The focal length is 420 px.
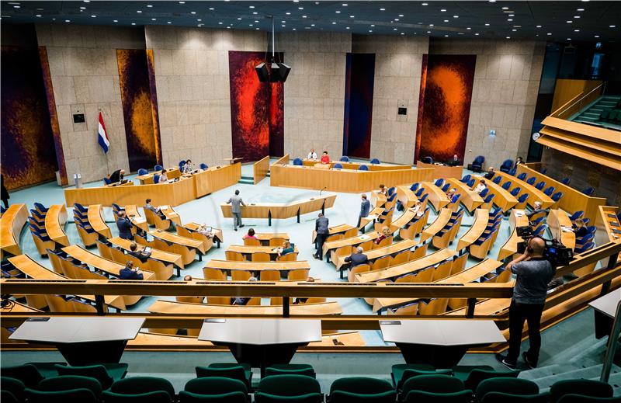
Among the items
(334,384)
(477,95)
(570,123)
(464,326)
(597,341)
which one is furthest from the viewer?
(477,95)

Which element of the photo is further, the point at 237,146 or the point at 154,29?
the point at 237,146

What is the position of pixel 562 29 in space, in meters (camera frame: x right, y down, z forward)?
(8.01, -5.48, 13.39)

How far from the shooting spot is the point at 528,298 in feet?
12.8

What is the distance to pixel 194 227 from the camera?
11.6m

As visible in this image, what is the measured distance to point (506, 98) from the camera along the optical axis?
19609 millimetres

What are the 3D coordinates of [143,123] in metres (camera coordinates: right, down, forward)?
(-7.39, -3.46, 18.59)

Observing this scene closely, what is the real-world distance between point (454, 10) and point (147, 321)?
1020 centimetres

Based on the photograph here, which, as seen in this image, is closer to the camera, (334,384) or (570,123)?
(334,384)

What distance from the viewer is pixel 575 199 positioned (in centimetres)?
1430

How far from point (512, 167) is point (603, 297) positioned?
1724 centimetres

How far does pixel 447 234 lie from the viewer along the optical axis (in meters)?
11.2

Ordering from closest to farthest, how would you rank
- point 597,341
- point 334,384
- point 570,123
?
point 334,384 < point 597,341 < point 570,123

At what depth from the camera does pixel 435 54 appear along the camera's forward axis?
20734mm

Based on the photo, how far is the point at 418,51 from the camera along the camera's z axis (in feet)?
65.5

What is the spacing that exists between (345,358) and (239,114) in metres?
17.5

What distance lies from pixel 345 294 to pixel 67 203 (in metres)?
13.2

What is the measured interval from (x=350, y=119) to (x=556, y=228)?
12444 mm

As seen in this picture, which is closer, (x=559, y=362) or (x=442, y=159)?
(x=559, y=362)

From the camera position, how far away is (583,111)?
60.1ft

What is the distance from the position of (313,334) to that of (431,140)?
1974cm

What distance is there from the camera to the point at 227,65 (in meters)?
19.3

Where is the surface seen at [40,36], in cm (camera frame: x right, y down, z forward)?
(-970, -595, 1514)
